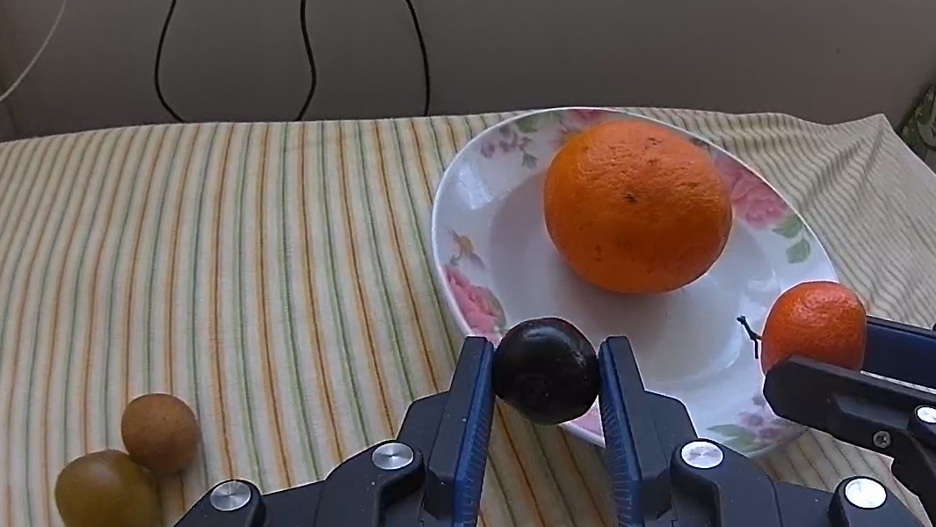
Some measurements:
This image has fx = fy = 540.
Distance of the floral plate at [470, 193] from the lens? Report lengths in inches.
8.2 inches

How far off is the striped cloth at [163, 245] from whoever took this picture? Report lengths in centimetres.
17.7 centimetres

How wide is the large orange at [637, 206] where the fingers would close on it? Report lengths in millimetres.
70 millimetres

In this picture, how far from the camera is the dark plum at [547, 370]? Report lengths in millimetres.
108 millimetres

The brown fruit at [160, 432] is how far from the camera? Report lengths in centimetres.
11.7 centimetres

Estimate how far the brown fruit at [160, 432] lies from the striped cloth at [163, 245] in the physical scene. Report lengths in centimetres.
8.9 centimetres

